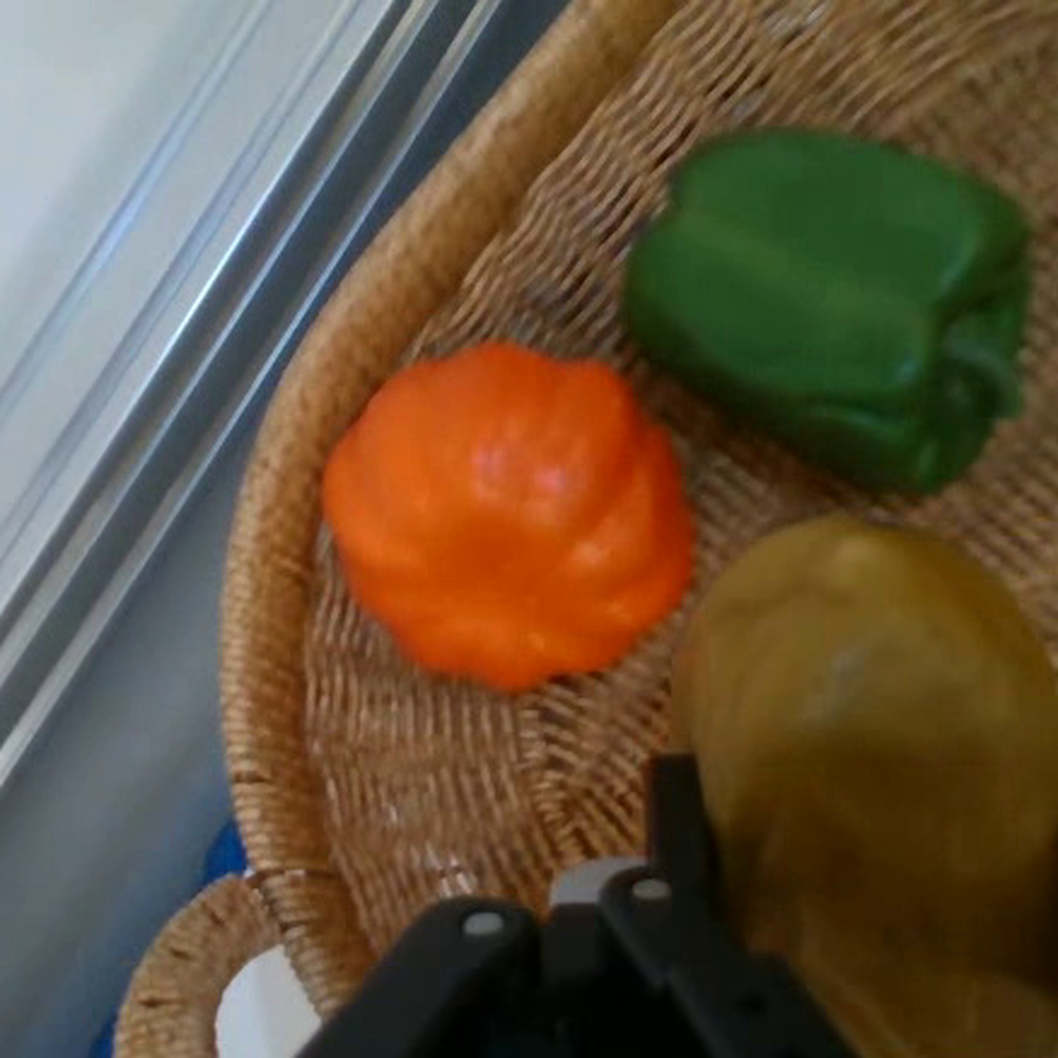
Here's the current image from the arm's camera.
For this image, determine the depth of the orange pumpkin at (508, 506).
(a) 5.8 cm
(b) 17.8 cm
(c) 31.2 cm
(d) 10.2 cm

c

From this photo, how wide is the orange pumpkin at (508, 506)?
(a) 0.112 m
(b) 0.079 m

b

